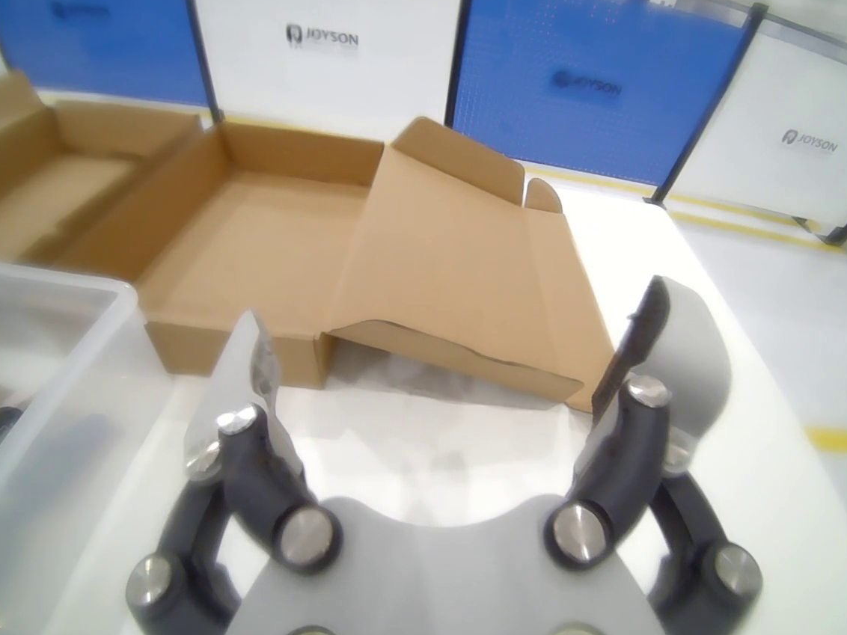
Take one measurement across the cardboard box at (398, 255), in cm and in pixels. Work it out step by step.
True span ≈ 49.1 cm
Edge pixels: (91, 229), (583, 271)
Span in pixels = sqrt((583 - 91)^2 + (271 - 229)^2) = 494 px
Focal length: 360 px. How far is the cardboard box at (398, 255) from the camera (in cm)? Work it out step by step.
Depth = focal length * true span / span in pixels = 360 * 49.1 / 494 = 35.8 cm
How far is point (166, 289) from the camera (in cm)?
33.3
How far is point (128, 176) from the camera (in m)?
0.35
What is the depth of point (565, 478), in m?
0.27
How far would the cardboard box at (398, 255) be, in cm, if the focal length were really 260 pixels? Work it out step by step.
Depth = focal length * true span / span in pixels = 260 * 49.1 / 494 = 25.8 cm
